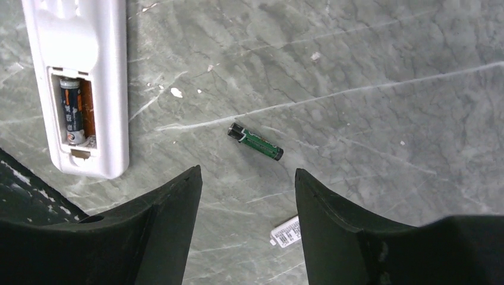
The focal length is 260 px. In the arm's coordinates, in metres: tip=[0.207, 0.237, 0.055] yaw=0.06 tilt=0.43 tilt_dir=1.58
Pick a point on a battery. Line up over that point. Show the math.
Battery: pixel (238, 133)
Spot straight below the gripper: (247, 144)
Offset right in the image: about -0.007 m
Offset up in the image: about 0.008 m
Image right, in the arm's axes = (cos(yaw), sin(yaw)) = (cos(0.06), sin(0.06)) = (0.998, 0.060)
Image up, in the arm's axes = (-sin(yaw), cos(yaw)) = (-0.060, 0.998)
Move = offset right * image right + offset up * image up = -0.007 * (0.998, 0.060) + 0.008 * (-0.060, 0.998) = (-0.007, 0.008) m
Goal = tip + move = (0.207, 0.237) + (-0.007, 0.008) = (0.200, 0.245) m
Distance to move = sqrt((-0.007)^2 + 0.008^2) = 0.011 m
Lined up to begin with (within 0.02 m)? 0.011 < 0.02, so yes
